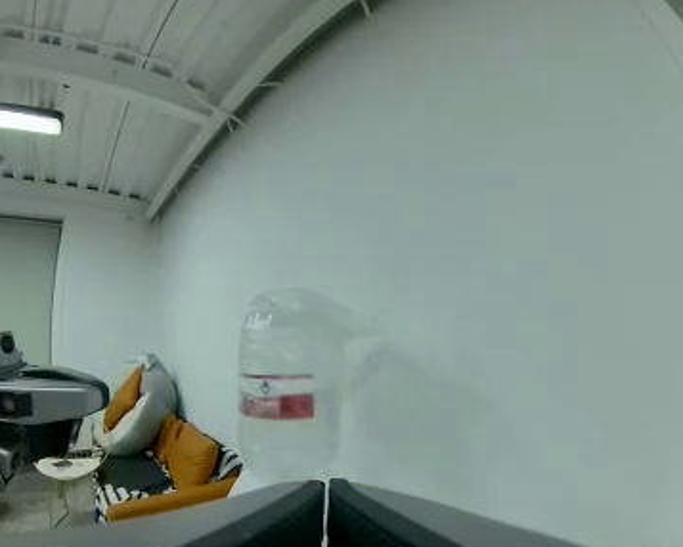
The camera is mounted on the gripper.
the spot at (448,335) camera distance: 28.0 inches
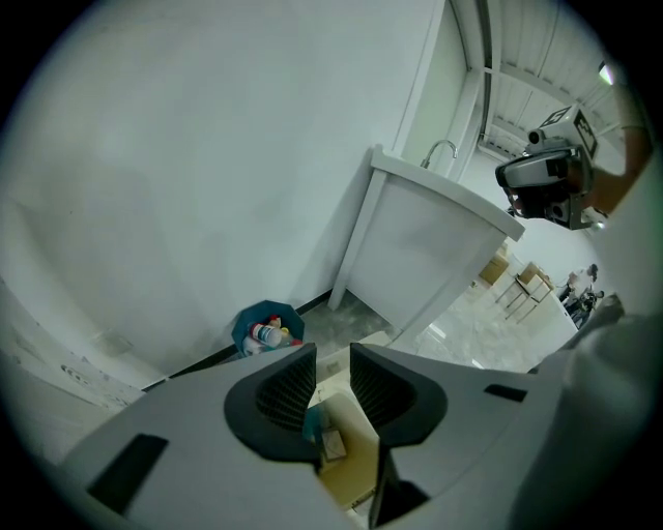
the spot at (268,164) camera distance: 11.0 inches
